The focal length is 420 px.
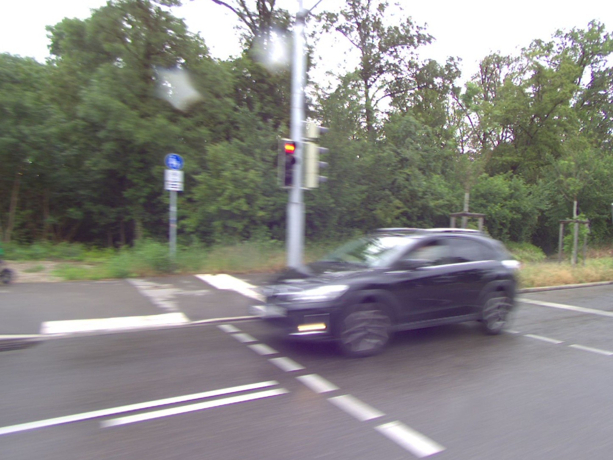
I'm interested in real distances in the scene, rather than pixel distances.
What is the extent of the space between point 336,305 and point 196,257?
754 cm

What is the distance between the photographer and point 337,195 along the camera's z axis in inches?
611

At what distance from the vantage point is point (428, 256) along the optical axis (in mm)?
6015

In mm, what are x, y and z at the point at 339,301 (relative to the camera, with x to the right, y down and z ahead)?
(429, 886, 5387)

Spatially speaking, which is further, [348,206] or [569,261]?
[348,206]

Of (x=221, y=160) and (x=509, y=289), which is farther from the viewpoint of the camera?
(x=221, y=160)

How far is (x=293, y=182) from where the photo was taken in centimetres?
867

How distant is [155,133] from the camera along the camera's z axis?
1450 cm

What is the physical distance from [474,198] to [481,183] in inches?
32.2

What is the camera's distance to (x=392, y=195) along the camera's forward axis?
20098 millimetres

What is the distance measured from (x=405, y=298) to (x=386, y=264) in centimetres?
67

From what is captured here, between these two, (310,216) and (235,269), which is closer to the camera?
(235,269)

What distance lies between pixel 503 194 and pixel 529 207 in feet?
5.28

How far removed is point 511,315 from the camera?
6.71 m

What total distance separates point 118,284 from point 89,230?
12.6 m

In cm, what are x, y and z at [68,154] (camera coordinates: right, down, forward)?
(-942, -288, 1660)

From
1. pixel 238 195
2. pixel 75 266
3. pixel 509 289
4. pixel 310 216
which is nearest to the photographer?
pixel 509 289

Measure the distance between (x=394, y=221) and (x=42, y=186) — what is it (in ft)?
48.2

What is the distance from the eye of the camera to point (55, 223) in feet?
54.9

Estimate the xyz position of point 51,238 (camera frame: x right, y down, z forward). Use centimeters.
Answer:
(-992, 33, 1627)

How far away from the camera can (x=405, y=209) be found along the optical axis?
65.1 feet

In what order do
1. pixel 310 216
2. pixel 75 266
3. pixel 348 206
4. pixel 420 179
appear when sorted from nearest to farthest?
pixel 75 266 < pixel 310 216 < pixel 348 206 < pixel 420 179

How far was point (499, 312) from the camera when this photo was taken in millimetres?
6601
